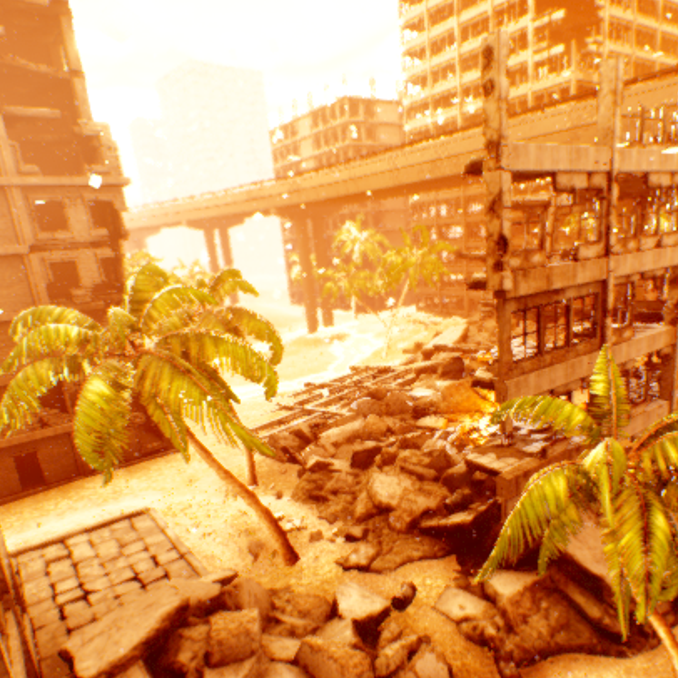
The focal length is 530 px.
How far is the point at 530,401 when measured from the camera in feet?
32.2

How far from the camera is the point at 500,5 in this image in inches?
2287

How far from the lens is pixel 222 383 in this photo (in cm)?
1957

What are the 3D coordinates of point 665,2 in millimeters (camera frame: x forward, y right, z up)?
(58990, 35510, 35891)

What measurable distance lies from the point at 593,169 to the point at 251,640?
15.7 metres

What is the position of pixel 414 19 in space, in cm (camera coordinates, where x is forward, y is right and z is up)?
(6863, 964, 3805)

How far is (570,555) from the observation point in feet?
48.3

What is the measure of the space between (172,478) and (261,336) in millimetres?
10023

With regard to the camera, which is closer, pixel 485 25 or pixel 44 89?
pixel 44 89

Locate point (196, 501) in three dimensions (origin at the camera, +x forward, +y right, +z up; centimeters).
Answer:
(2531, -666, -785)

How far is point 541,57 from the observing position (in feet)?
180

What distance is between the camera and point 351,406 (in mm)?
31875

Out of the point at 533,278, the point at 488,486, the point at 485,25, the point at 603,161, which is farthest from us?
the point at 485,25

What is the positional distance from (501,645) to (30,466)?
97.4 ft

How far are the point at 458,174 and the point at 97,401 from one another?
3905 centimetres

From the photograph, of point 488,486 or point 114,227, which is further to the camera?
point 114,227

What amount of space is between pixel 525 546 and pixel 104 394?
13.5m

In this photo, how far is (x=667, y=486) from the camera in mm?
9219

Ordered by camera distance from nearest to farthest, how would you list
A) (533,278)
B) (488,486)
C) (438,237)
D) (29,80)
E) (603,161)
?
(533,278) < (603,161) < (488,486) < (29,80) < (438,237)

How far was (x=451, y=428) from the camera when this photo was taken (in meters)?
26.7

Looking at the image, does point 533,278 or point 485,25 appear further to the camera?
point 485,25

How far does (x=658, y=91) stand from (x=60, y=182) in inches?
1319

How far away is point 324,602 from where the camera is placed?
16.2 metres
